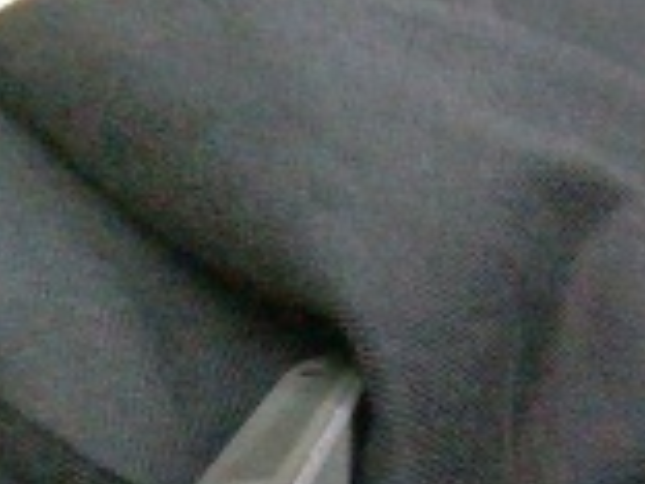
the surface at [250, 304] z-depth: 11 centimeters
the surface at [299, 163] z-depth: 10 centimeters
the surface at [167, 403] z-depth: 10 centimeters
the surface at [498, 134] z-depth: 11 centimeters
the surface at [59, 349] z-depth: 10 centimeters
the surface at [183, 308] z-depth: 11 centimeters
